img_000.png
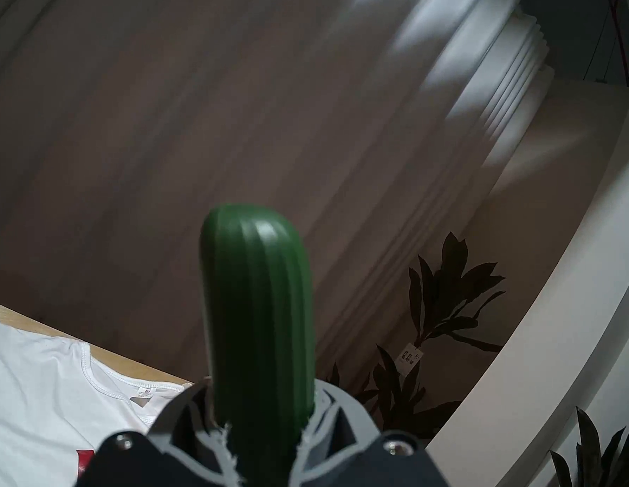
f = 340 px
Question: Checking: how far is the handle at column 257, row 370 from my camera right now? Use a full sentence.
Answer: Seen from the camera, the handle at column 257, row 370 lies at a depth of 0.082m.

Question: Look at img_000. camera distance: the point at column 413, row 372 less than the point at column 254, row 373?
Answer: no

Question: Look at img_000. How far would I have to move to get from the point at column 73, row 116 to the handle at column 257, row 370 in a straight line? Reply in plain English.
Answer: Straight-line distance, the point at column 73, row 116 to the handle at column 257, row 370: 1.009m.

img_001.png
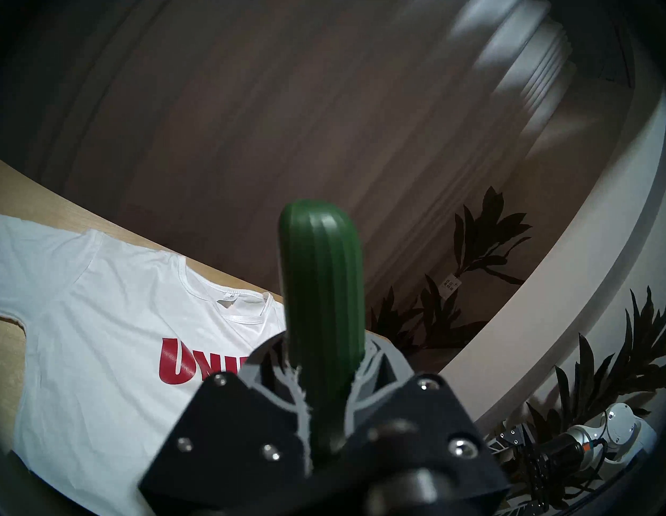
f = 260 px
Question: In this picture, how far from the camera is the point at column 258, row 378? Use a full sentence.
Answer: From the viewpoint of this photo, the point at column 258, row 378 is 0.083m away.

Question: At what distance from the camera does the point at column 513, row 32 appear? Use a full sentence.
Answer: Along the camera's viewing axis, the point at column 513, row 32 is 1.068m out.

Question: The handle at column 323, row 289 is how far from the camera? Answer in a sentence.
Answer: The distance between the camera and the handle at column 323, row 289 comes out to 0.084m.

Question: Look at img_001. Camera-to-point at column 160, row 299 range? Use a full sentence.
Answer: The range from the camera to the point at column 160, row 299 is 0.327m.

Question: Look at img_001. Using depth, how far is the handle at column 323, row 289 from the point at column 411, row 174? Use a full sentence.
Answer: The distance of the handle at column 323, row 289 from the point at column 411, row 174 is about 1.289m.

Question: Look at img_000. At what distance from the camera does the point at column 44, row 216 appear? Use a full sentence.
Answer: The range from the camera to the point at column 44, row 216 is 0.820m.

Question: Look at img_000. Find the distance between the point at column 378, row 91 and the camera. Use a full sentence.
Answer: Along the camera's viewing axis, the point at column 378, row 91 is 1.316m out.

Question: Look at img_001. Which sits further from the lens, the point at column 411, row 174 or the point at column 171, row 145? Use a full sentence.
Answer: Ranking the point at column 171, row 145 and the point at column 411, row 174 by depth, the farther comes out as the point at column 411, row 174.

